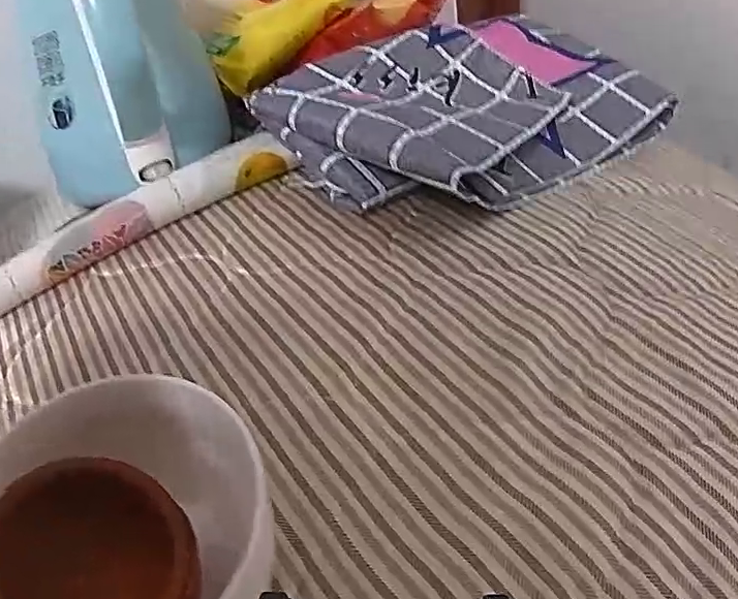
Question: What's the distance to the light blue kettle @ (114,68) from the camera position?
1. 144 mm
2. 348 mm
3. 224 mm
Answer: 2. 348 mm

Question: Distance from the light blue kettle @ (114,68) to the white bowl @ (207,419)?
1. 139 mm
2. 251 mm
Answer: 2. 251 mm

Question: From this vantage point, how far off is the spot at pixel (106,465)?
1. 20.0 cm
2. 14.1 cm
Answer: 1. 20.0 cm

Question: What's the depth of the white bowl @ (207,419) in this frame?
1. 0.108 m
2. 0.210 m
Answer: 2. 0.210 m

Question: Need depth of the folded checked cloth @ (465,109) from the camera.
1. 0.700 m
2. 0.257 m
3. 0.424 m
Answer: 3. 0.424 m

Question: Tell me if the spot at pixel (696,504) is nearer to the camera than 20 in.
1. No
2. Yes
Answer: 2. Yes

